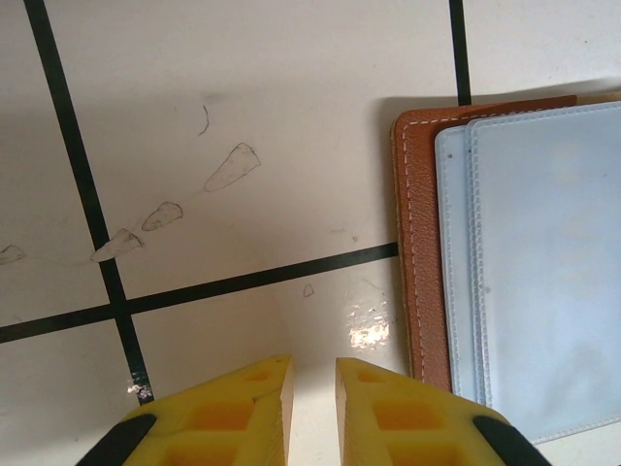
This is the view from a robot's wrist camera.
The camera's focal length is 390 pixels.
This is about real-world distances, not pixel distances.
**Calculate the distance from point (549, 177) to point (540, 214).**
~0.010m.

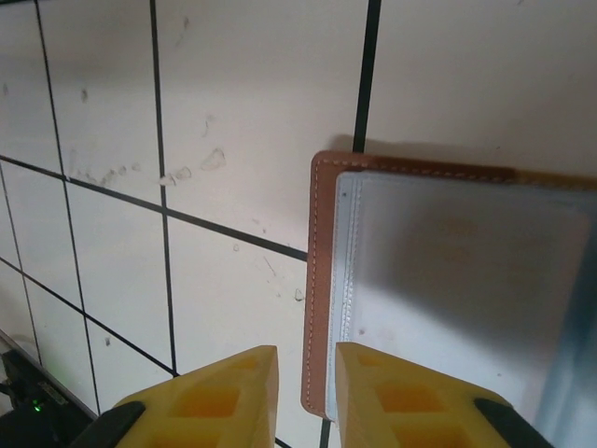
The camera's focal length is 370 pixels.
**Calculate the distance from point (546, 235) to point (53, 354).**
~0.383m.

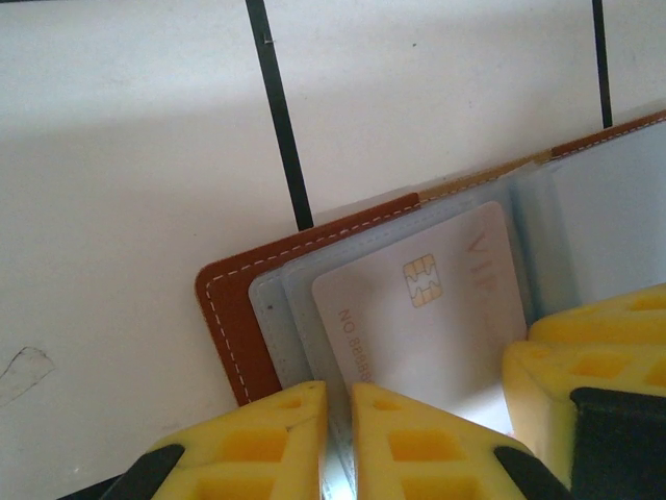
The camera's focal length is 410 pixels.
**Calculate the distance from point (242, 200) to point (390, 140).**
~0.039m.

